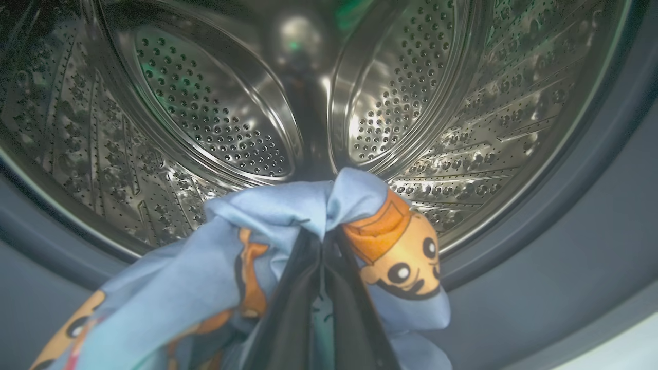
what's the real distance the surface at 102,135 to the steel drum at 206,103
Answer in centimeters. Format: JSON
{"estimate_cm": 14.3}
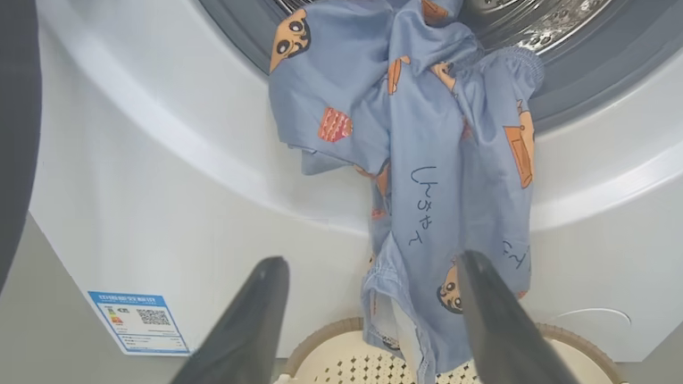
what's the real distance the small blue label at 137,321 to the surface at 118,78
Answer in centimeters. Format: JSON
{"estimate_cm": 25.7}
